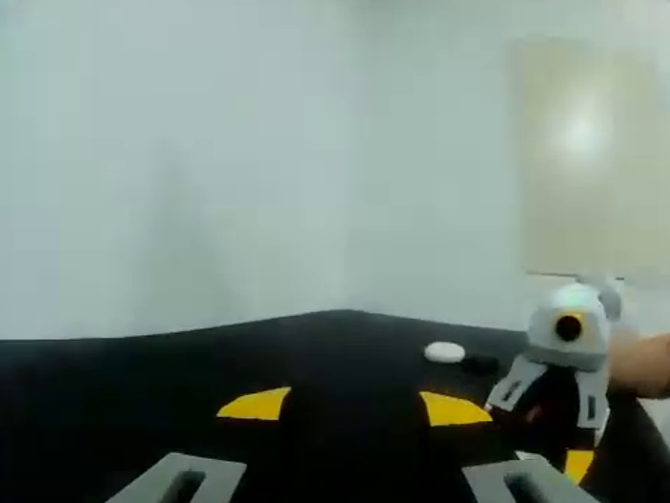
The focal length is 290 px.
* **the surface at [545, 108] → the surface at [336, 362] length:** 0.80 m
* **the surface at [558, 251] z distance from camera:** 0.57 m
* **the surface at [106, 258] distance to camera:** 0.35 m
* **depth reading for the surface at [387, 387]:** 0.31 m
